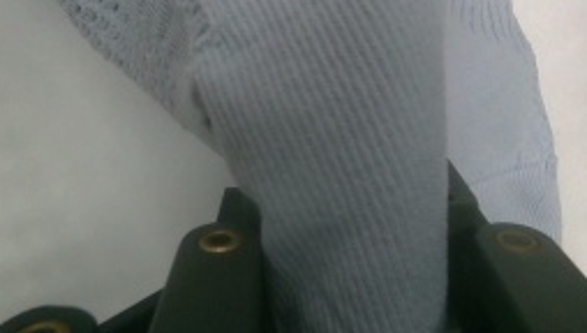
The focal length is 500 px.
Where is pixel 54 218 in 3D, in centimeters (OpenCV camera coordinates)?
(-8.7, 1.9, 18.3)

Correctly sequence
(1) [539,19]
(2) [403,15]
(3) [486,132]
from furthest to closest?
(1) [539,19] → (3) [486,132] → (2) [403,15]

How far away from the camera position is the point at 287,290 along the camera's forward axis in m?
0.079

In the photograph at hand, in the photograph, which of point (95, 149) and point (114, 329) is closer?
point (114, 329)

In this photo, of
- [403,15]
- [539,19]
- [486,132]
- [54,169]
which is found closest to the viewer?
[403,15]

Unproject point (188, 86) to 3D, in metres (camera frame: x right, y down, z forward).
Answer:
(-0.016, -0.012, 0.076)

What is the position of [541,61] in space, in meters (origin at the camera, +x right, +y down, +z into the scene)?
(0.129, -0.055, 0.256)

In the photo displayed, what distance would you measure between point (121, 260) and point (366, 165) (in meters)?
0.148

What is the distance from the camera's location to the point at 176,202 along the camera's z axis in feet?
0.648

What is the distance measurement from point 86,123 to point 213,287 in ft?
0.455

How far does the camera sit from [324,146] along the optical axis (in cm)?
7.0

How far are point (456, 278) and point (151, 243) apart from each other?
0.142 m

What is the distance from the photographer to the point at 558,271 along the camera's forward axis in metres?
0.068

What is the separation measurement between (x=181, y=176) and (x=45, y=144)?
5.0cm

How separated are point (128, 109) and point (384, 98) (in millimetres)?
143

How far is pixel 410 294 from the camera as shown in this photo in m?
0.073

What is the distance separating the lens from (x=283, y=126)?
0.071 metres

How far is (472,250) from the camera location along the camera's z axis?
0.074 meters

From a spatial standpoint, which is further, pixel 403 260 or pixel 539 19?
pixel 539 19

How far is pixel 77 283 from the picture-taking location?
0.187m

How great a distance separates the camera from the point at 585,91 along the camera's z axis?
269 mm

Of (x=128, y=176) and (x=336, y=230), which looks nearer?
(x=336, y=230)
